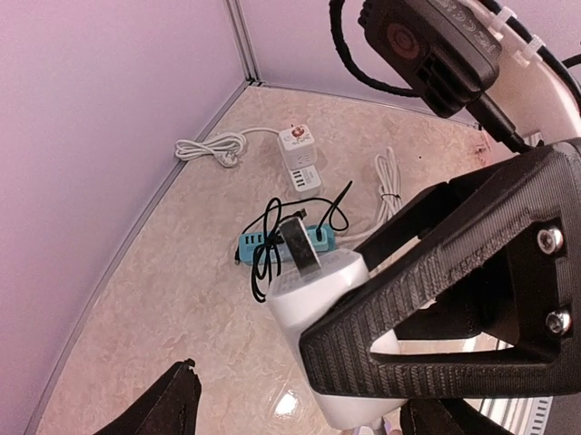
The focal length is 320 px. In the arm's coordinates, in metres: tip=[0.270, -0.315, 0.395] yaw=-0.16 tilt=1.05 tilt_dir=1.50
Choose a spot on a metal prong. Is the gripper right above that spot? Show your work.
Metal prong: pixel (305, 265)
Going straight down, the gripper lands at: (334, 399)
Offset right in the picture ≈ 0.008 m, ignoring height (the point only appears left of the landing spot because of the viewpoint)
Offset up in the picture ≈ 0.025 m
Picture right, in the arm's axes = (cos(yaw), sin(yaw)) = (cos(-0.16), sin(-0.16)) = (0.987, -0.159)
Picture up, in the arm's axes = (-sin(yaw), cos(yaw)) = (0.159, 0.987)
Move = offset right × picture right + offset up × picture up = 0.008 × (0.987, -0.159) + 0.025 × (0.159, 0.987) = (0.012, 0.023) m
Target = tip + move = (0.270, -0.315) + (0.012, 0.023) = (0.282, -0.292) m
Length of the move = √(0.012² + 0.023²) = 0.026 m
Lined up (within 0.02 m)? 0.026 ≥ 0.02, so no
